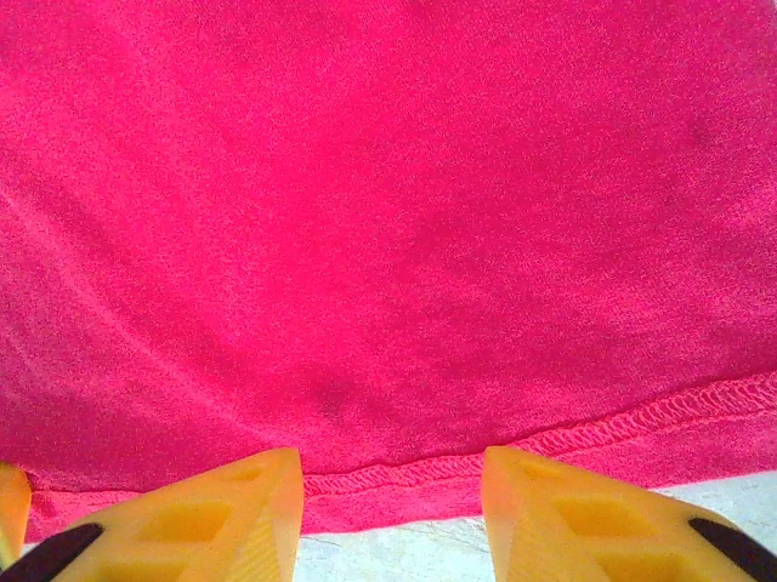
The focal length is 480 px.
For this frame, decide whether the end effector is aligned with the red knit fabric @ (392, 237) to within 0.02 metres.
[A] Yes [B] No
B

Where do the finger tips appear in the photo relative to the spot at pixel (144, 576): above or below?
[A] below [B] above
B

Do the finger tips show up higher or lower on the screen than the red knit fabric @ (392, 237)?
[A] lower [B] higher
A

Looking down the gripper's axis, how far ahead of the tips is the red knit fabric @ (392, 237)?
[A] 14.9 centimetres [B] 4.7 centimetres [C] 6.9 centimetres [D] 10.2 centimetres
B

